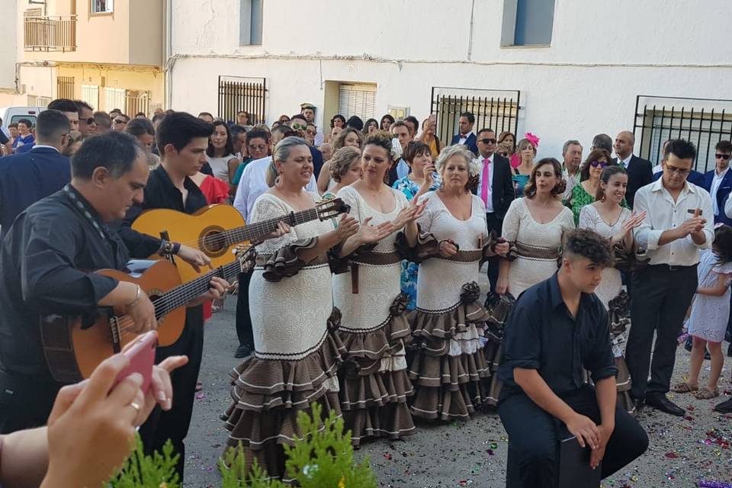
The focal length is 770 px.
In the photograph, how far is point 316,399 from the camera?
4805 mm

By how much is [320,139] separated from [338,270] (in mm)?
10575

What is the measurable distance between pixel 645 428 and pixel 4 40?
3168 centimetres

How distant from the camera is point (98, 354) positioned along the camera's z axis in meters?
3.38

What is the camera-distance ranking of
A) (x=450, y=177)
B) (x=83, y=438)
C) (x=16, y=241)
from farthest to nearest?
(x=450, y=177)
(x=16, y=241)
(x=83, y=438)

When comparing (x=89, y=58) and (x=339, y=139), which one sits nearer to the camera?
(x=339, y=139)

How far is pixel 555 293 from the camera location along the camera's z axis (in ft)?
13.9

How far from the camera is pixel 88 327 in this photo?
131 inches

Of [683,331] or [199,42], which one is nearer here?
[683,331]

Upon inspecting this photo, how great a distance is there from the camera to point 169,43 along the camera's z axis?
23.0 m

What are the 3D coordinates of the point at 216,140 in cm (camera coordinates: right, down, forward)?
(-184, -127, 941)

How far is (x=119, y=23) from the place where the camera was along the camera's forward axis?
23219mm

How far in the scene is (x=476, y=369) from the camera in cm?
596

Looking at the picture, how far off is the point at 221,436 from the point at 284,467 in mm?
799

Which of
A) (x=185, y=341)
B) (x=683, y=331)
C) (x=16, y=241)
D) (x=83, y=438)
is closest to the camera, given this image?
(x=83, y=438)

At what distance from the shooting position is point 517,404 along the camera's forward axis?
4.21 meters

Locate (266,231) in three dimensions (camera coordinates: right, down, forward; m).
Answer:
(-0.61, -0.08, 4.70)

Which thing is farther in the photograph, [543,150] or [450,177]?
[543,150]

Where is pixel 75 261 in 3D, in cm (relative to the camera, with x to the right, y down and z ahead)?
(-128, 8, 338)

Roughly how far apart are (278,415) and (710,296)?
13.3ft

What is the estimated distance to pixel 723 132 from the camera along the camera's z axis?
11219 mm

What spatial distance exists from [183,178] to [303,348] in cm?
128

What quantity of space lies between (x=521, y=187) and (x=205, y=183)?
5319mm
